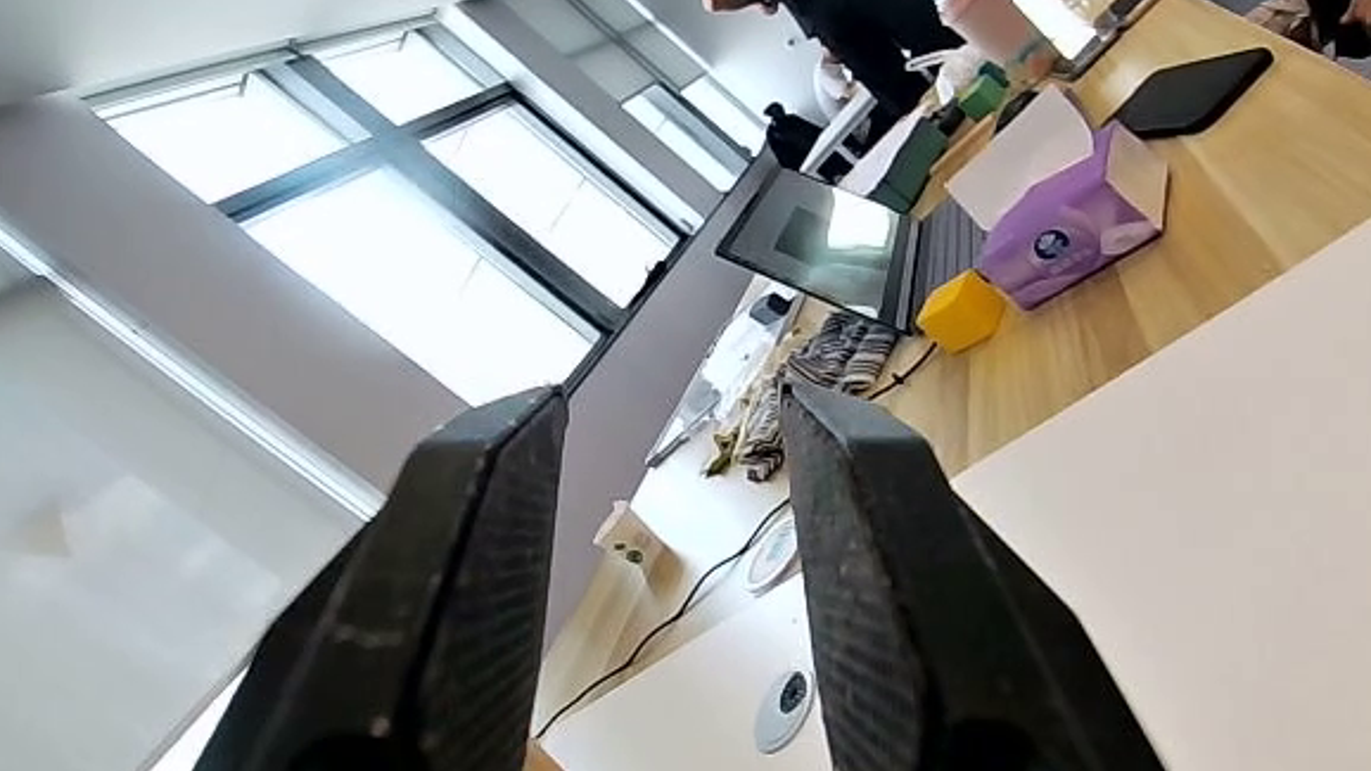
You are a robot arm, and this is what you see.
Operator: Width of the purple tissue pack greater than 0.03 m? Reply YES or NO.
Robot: YES
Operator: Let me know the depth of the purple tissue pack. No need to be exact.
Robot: 0.53 m
